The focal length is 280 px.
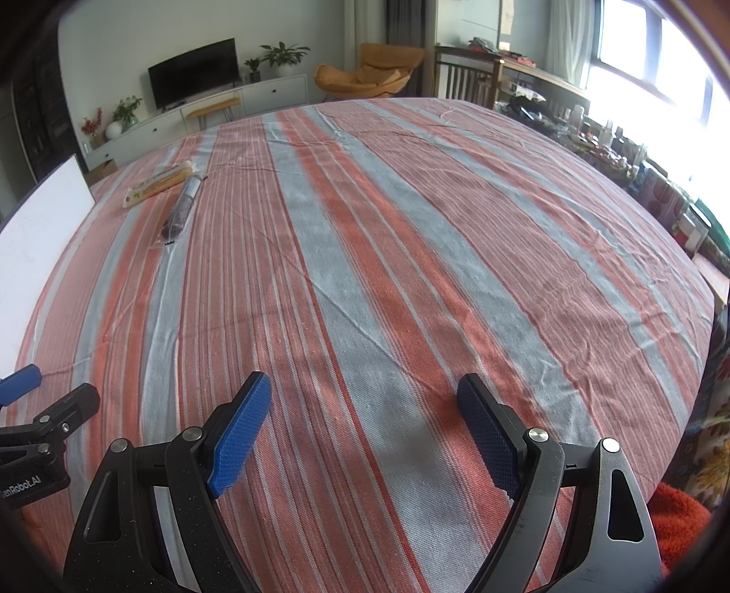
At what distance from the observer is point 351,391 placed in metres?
0.121

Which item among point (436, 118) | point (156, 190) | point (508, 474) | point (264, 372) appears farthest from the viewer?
point (436, 118)

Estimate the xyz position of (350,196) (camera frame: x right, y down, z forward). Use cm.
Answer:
(-0.9, -8.6, 22.0)

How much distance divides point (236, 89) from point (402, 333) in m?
2.846

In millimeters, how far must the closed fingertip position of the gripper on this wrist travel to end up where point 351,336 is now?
22

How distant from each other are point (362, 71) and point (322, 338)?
249.5 cm

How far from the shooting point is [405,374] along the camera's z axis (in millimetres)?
126

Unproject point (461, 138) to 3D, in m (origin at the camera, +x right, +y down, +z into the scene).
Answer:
(0.142, -0.233, 0.335)

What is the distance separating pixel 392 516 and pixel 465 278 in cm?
13.4

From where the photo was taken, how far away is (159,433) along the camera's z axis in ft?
0.334

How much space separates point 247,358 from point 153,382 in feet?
0.200

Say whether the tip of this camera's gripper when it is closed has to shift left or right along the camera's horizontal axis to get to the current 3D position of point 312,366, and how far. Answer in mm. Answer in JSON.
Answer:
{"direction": "left", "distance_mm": 24}

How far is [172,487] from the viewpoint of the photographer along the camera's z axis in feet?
0.150

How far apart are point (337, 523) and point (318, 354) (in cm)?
7.9

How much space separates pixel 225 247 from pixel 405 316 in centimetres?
13.6

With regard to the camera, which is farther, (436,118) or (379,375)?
(436,118)

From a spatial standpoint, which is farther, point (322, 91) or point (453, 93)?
point (322, 91)

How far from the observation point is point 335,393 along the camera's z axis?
12.0 cm

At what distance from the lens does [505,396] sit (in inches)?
4.54

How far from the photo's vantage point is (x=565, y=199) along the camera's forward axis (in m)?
0.239

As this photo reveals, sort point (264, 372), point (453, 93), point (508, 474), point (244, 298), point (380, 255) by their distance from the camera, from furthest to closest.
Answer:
point (453, 93), point (380, 255), point (244, 298), point (264, 372), point (508, 474)

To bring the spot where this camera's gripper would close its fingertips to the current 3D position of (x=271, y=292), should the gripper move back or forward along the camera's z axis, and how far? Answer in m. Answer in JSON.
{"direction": "forward", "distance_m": 0.027}

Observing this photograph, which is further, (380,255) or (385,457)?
(380,255)

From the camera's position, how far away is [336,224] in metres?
0.197

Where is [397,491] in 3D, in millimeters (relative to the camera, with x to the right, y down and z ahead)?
(14, 75, 92)

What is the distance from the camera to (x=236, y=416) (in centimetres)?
8.3

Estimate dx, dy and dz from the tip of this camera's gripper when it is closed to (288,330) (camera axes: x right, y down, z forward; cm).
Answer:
(-3.9, -2.2, 1.2)
